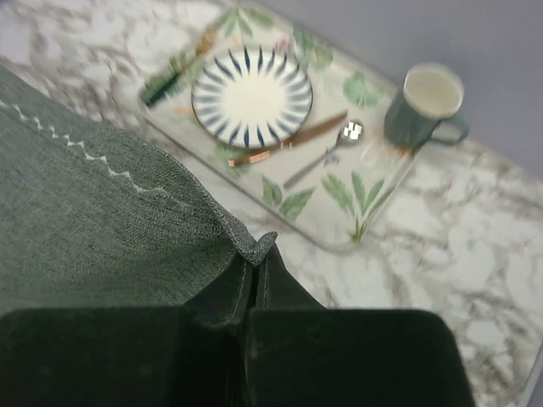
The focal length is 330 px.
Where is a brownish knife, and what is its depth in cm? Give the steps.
Position in the image: (255, 156)
Edges: (231, 165), (344, 118)
Apparent size = sqrt((344 - 231)^2 + (165 - 118)^2) = 122 px
Physical size ≈ 20.8 cm
Depth = focal length * physical size / apparent size = 330 * 20.8 / 122 = 56.3 cm
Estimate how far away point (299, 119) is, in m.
0.55
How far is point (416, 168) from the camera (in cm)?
54.7
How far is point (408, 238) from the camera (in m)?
0.51
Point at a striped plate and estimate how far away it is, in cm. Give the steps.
Position in the image: (253, 92)
Edges: (194, 87), (311, 107)
Apparent size = sqrt((311 - 194)^2 + (107 - 87)^2) = 119 px
Physical size ≈ 20.1 cm
Depth = focal length * physical size / apparent size = 330 * 20.1 / 119 = 55.7 cm
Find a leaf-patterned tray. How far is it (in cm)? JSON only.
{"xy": [333, 207], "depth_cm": 51.9}
